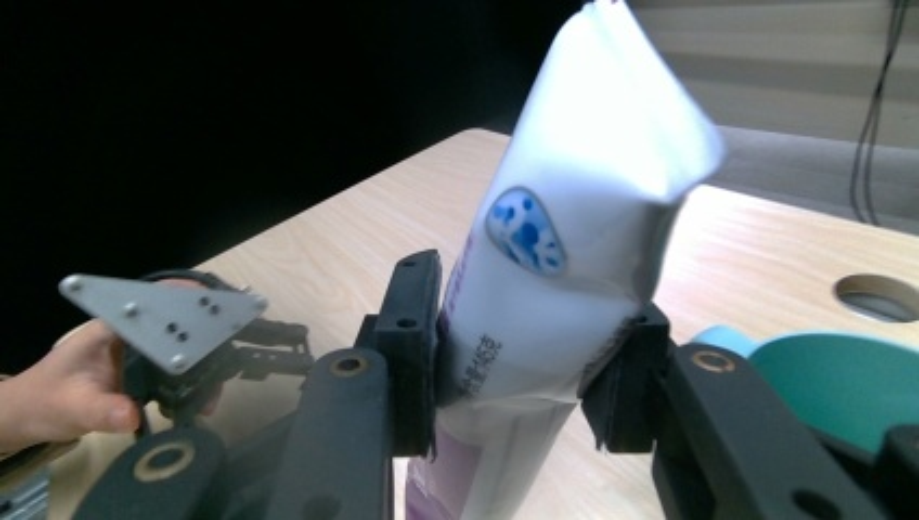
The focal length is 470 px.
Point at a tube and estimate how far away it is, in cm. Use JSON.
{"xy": [564, 293], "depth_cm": 6.8}
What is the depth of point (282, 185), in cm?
108.6
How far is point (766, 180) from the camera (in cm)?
148.8
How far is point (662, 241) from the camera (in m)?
0.06
